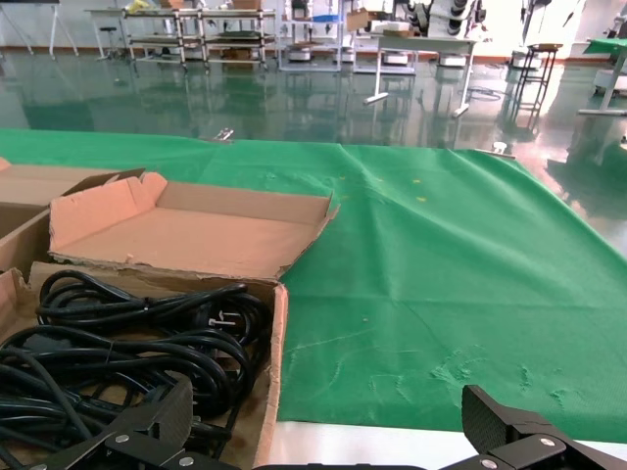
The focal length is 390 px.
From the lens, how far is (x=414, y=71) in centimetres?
413.6

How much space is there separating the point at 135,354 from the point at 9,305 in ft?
0.478

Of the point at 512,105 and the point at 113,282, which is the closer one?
the point at 113,282

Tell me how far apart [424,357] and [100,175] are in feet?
1.274

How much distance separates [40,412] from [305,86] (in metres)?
3.927

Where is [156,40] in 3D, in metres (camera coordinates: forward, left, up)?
(4.561, 1.909, 2.355)

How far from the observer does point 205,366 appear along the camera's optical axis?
0.816 feet

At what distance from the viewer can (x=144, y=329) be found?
304mm

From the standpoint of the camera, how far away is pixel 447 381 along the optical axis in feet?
0.924

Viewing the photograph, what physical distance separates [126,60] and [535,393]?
18.865ft

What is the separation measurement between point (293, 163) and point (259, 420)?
1.490 feet

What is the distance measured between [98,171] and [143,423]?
58.9 centimetres

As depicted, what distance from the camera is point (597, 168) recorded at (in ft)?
7.486

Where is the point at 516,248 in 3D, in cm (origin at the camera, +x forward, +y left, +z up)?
(42.7, -22.5, -1.3)

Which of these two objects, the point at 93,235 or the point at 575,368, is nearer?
the point at 575,368

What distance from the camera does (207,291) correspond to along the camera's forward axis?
32.0 cm

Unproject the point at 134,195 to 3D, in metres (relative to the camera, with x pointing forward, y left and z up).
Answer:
(0.475, 0.225, 0.051)

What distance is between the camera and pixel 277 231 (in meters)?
0.437

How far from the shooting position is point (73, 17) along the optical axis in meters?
4.706

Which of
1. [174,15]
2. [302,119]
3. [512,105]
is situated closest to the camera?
[302,119]

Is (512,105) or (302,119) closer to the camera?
(302,119)

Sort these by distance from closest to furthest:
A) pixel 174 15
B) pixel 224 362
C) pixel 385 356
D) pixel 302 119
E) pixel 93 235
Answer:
pixel 224 362 → pixel 385 356 → pixel 93 235 → pixel 302 119 → pixel 174 15

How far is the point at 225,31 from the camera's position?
4.392 m
